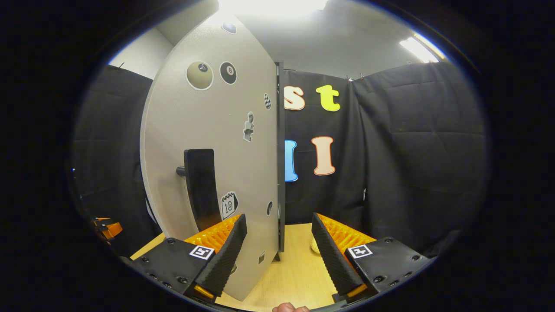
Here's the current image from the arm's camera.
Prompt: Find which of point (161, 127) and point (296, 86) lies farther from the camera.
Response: point (296, 86)

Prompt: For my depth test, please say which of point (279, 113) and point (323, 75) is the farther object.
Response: point (323, 75)

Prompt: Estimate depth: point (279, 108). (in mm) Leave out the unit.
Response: 387

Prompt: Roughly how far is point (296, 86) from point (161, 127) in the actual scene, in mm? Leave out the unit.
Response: 1100

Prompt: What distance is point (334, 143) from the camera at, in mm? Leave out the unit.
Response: 985

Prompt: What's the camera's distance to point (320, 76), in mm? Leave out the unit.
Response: 1011

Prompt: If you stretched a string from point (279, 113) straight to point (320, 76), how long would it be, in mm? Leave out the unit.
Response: 1018

